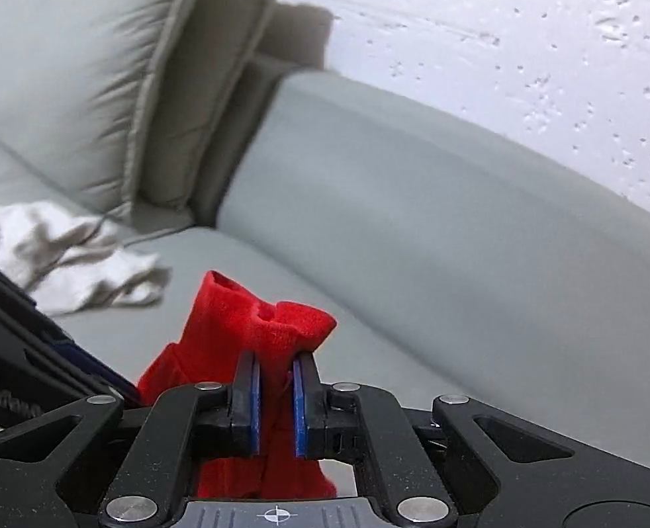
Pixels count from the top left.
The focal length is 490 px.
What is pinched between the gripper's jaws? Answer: A piece of red fabric
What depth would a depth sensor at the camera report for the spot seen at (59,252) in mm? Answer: 533 mm
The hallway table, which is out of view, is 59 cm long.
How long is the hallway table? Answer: The hallway table is 59 cm long.
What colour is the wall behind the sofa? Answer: The wall is white.
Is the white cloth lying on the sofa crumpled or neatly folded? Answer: Crumpled
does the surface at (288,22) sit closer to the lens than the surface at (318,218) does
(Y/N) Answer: N
